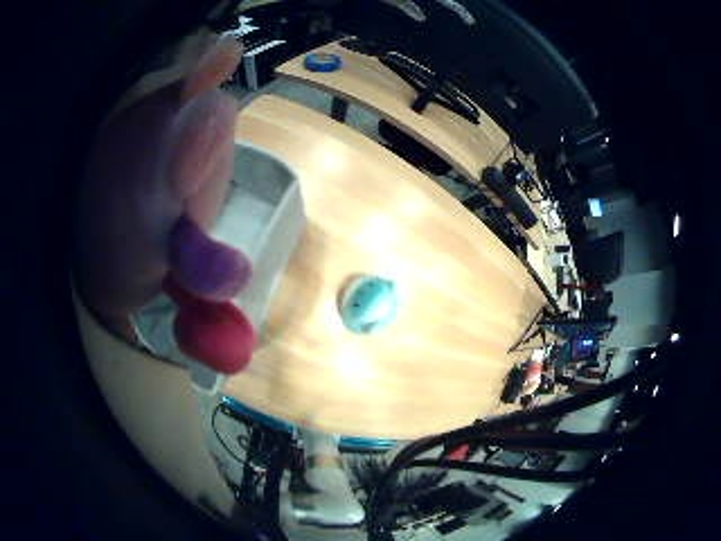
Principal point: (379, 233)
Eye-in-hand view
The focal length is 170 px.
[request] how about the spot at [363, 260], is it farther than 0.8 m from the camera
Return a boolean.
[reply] False
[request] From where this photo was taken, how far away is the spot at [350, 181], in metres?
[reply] 0.389
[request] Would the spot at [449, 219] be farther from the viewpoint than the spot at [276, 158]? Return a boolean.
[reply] True
